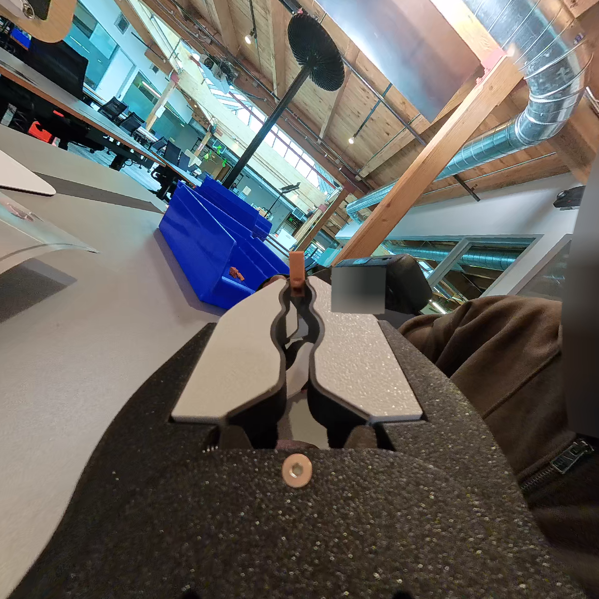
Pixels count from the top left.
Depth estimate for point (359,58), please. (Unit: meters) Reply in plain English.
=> About 3.28 m from the camera.
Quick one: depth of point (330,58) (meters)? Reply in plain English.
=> Roughly 1.38 m.
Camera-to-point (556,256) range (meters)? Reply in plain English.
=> Somewhere near 2.04 m.
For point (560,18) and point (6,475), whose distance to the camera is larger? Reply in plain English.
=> It's point (560,18).
